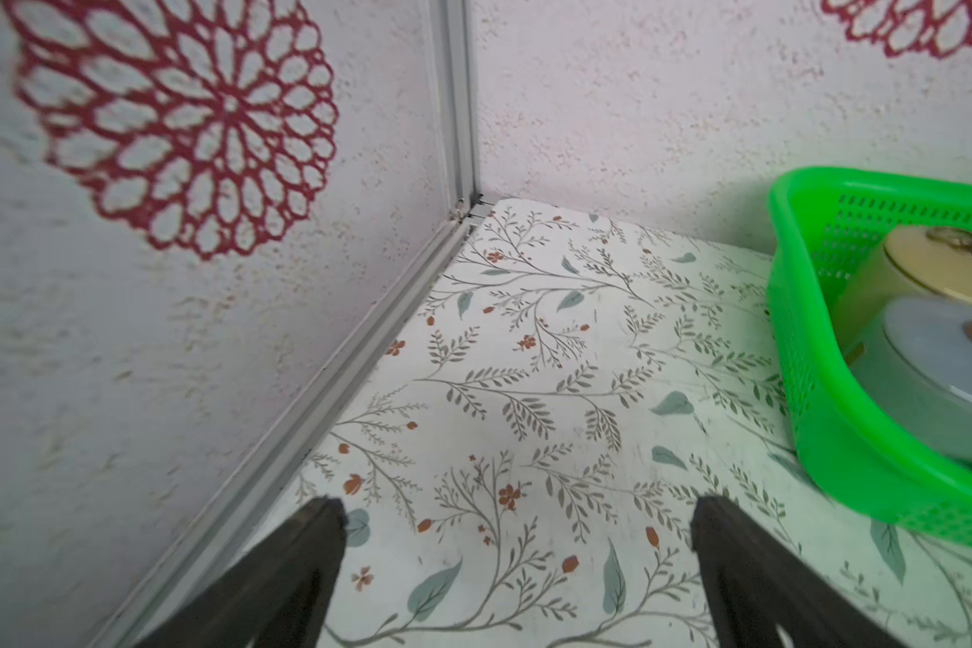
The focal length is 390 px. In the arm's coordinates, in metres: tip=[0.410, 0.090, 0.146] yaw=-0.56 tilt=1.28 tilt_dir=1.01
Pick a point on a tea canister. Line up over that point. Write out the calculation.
Tea canister: at (958, 374)
Where the gripper would land: (520, 625)
Offset right in the image ≈ 0.209 m
Offset up in the image ≈ 0.078 m
Image right, in the arm's axes = (cos(yaw), sin(yaw)) = (cos(-0.56), sin(-0.56)) = (0.847, -0.531)
Image up, in the arm's axes = (-sin(yaw), cos(yaw)) = (0.531, 0.847)
Move = offset right × image right + offset up × image up = 0.209 × (0.847, -0.531) + 0.078 × (0.531, 0.847) = (0.218, -0.045) m
Goal = tip + move = (0.410, 0.090) + (0.218, -0.045) = (0.628, 0.045) m
Length of the move = √(0.218² + (-0.045)²) = 0.223 m
Already lined up (within 0.02 m)? 0.223 ≥ 0.02, so no
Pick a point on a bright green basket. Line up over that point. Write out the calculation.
Bright green basket: at (835, 207)
Where the gripper would land: (520, 625)
Offset right in the image ≈ 0.252 m
Offset up in the image ≈ 0.243 m
Image right, in the arm's axes = (cos(yaw), sin(yaw)) = (cos(-0.56), sin(-0.56)) = (0.847, -0.531)
Image up, in the arm's axes = (-sin(yaw), cos(yaw)) = (0.531, 0.847)
Move = offset right × image right + offset up × image up = 0.252 × (0.847, -0.531) + 0.243 × (0.531, 0.847) = (0.342, 0.072) m
Goal = tip + move = (0.410, 0.090) + (0.342, 0.072) = (0.752, 0.162) m
Length of the move = √(0.342² + 0.072²) = 0.349 m
Already lined up (within 0.02 m)? 0.349 ≥ 0.02, so no
